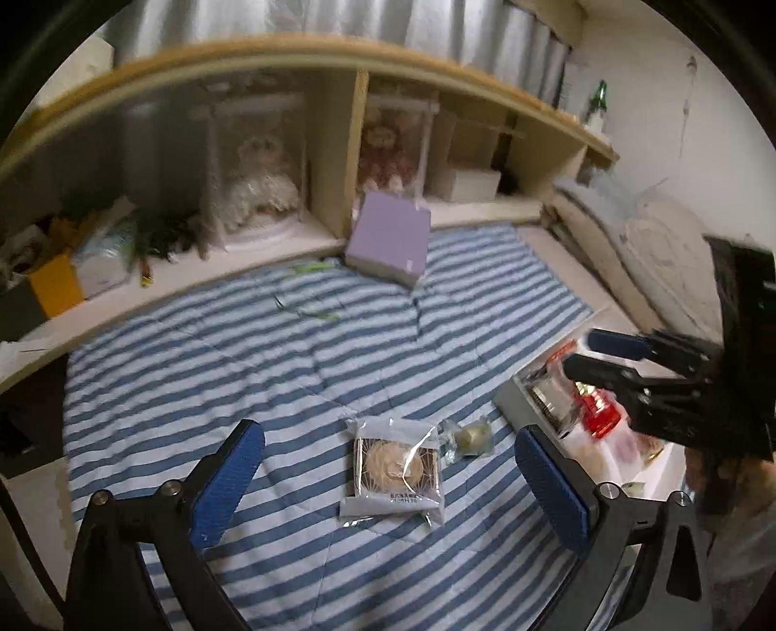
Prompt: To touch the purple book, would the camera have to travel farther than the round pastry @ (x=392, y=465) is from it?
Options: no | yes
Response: yes

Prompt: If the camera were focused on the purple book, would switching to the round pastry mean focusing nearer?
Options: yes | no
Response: yes

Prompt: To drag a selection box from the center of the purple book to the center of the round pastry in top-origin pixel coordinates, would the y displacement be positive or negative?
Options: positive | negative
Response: positive

